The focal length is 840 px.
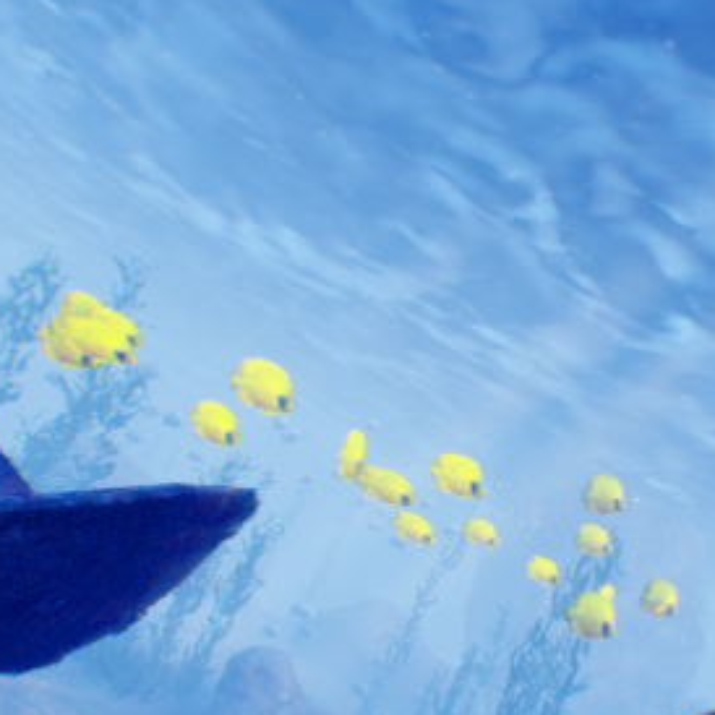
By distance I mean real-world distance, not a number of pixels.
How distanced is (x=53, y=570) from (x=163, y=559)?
2.92 feet

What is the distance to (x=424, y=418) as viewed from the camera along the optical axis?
4253cm

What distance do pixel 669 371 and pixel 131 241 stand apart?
25395mm

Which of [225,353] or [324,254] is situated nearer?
[324,254]

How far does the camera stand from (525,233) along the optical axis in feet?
63.4

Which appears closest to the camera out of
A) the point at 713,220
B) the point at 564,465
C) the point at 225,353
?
the point at 713,220

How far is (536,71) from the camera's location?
14.3 metres

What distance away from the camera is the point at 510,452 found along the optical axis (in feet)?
127

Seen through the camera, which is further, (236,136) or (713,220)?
(236,136)

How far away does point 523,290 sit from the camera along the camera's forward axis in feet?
72.9

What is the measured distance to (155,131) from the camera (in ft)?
85.4

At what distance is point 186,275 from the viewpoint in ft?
131

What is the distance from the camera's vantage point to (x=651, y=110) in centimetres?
1343

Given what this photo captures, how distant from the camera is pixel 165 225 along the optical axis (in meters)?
34.3

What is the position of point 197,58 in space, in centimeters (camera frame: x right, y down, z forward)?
(-325, -638, 2058)

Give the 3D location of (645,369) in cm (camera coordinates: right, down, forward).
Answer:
(811, 36, 2246)

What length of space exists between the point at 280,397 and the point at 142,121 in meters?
18.1

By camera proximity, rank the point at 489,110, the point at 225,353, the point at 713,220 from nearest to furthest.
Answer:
1. the point at 713,220
2. the point at 489,110
3. the point at 225,353

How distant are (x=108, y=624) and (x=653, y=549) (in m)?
31.8

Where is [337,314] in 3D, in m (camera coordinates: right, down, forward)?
(-0.47, -1.43, 33.28)

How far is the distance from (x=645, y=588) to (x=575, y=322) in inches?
500

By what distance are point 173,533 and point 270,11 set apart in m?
14.0
